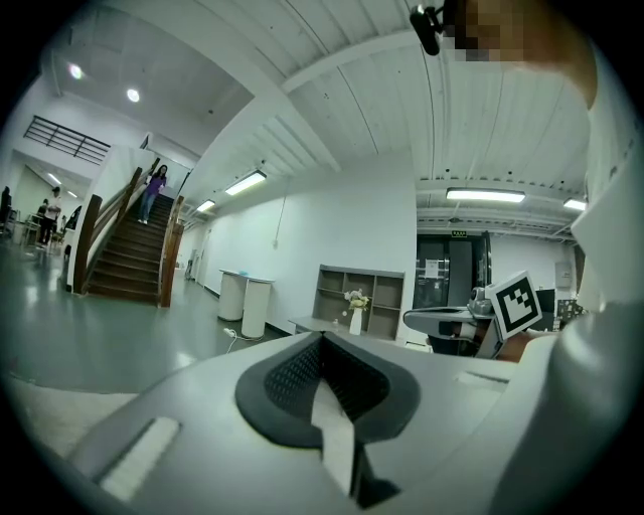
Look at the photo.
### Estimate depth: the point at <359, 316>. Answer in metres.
1.23 m

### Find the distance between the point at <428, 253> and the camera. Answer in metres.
3.31 m

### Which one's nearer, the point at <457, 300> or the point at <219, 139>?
the point at <219, 139>

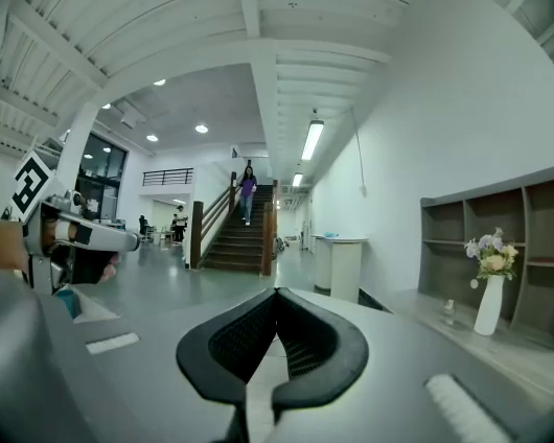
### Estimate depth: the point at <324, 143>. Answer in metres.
2.97 m

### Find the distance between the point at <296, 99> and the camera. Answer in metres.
1.81 m

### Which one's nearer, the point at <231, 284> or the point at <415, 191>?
the point at <415, 191>

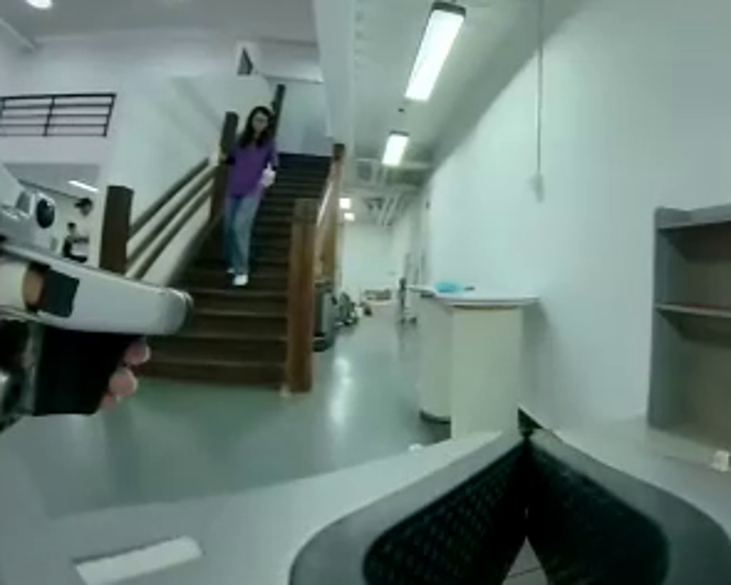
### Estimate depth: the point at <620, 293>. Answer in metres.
1.04 m

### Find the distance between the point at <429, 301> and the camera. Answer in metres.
2.06 m

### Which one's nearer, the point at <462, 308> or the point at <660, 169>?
the point at <660, 169>

